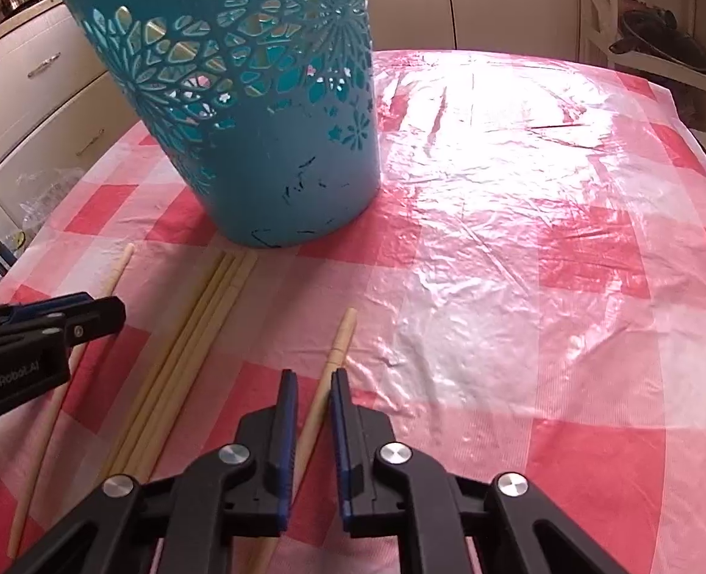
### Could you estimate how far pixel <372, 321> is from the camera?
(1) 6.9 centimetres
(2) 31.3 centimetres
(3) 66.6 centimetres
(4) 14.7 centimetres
(4)

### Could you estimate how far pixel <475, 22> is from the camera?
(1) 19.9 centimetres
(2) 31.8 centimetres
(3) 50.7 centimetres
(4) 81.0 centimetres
(4)

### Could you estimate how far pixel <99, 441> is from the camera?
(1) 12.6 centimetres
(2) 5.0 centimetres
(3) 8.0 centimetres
(1)

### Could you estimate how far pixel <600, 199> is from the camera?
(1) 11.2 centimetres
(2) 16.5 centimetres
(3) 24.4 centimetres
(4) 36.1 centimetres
(2)

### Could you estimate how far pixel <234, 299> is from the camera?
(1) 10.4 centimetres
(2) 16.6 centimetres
(2)

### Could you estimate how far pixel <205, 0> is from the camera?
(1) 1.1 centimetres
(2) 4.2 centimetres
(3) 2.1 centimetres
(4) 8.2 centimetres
(4)

